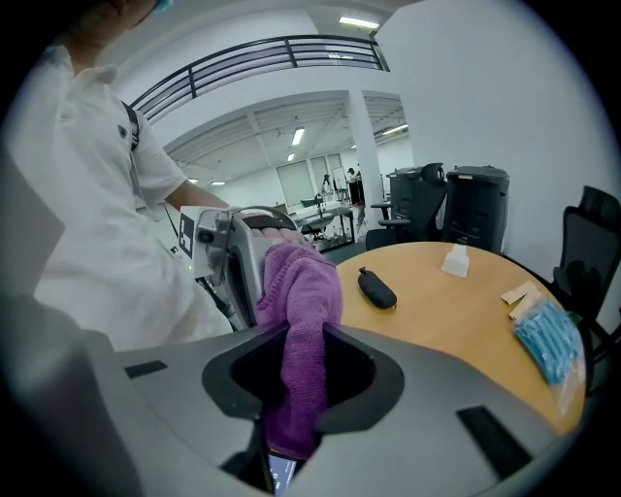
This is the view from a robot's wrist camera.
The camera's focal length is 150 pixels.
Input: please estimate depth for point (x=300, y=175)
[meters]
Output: 4.805 m
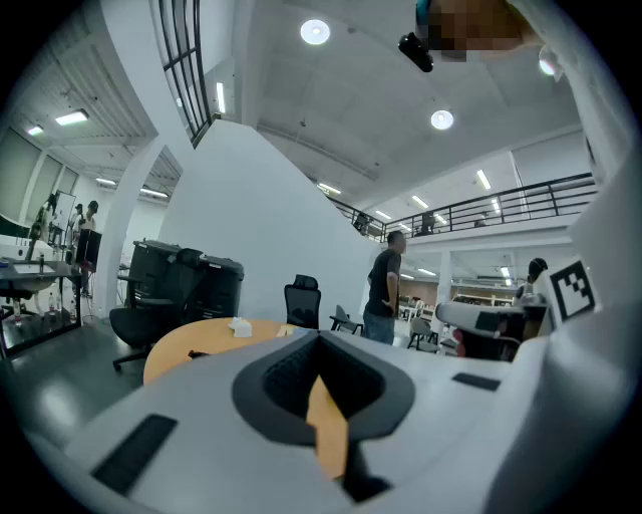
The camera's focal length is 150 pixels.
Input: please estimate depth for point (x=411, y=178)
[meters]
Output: 4.346 m
